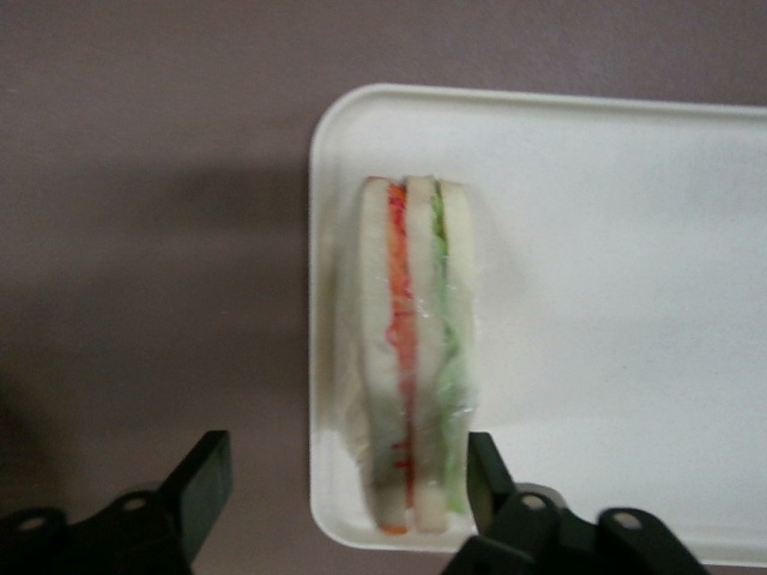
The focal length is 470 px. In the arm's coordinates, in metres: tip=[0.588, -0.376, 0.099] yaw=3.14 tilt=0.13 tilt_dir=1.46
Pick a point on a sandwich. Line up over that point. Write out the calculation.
Sandwich: pixel (415, 347)
Going straight down, the gripper lands at: (352, 442)
Gap right in the picture ~ 0.022 m
Gap up in the picture ~ 0.035 m
Picture right, in the arm's axes = (cos(yaw), sin(yaw)) = (cos(3.14), sin(3.14)) = (-1.000, 0.002)
Picture up, in the arm's axes = (-sin(yaw), cos(yaw)) = (-0.002, -1.000)
Move = gap right * picture right + gap up * picture up = 0.022 * (-1.000, 0.002) + 0.035 * (-0.002, -1.000) = (-0.022, -0.035) m
Goal = tip + move = (0.588, -0.376) + (-0.022, -0.035) = (0.566, -0.411) m
Distance to move = sqrt((-0.022)**2 + (-0.035)**2) = 0.041 m
Lined up before the move (within 0.02 m)? 0.041 >= 0.02, so no
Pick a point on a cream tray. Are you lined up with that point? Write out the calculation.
Cream tray: pixel (622, 298)
Going straight down, the gripper lands at: (352, 442)
Gap right in the picture ~ 0.137 m
Gap up in the picture ~ 0.021 m
Picture right, in the arm's axes = (cos(yaw), sin(yaw)) = (cos(3.14), sin(3.14)) = (-1.000, 0.002)
Picture up, in the arm's axes = (-sin(yaw), cos(yaw)) = (-0.002, -1.000)
Move = gap right * picture right + gap up * picture up = 0.137 * (-1.000, 0.002) + 0.021 * (-0.002, -1.000) = (-0.137, -0.021) m
Goal = tip + move = (0.588, -0.376) + (-0.137, -0.021) = (0.451, -0.397) m
Distance to move = sqrt((-0.137)**2 + (-0.021)**2) = 0.139 m
Lined up (within 0.02 m)? 0.139 >= 0.02, so no
